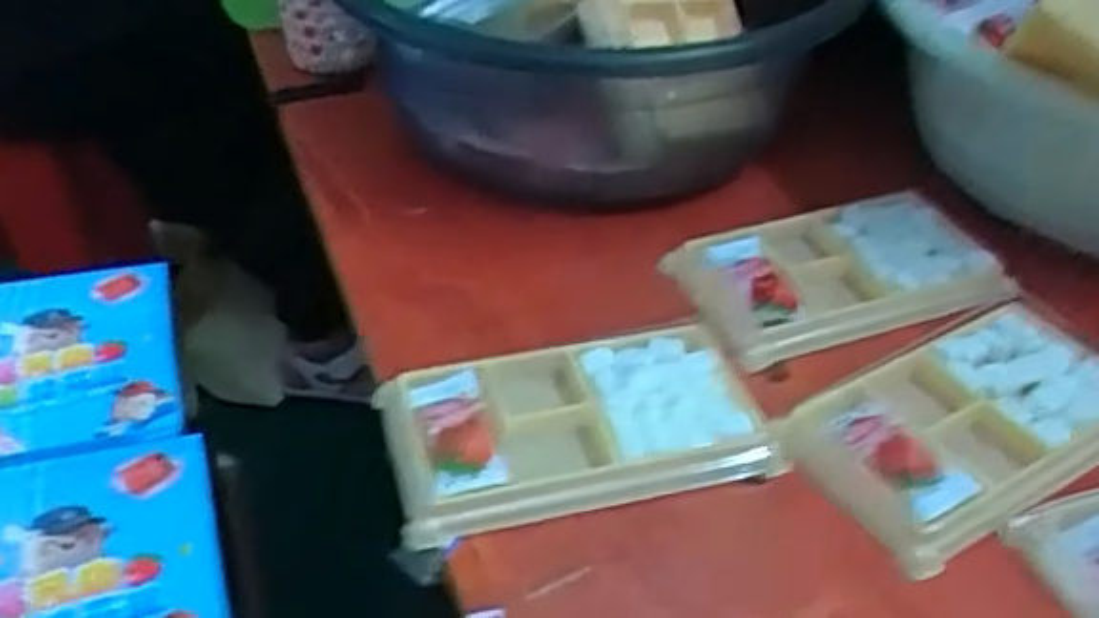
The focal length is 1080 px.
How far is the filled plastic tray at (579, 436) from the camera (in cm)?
40.2
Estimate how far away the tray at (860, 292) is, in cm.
47.6
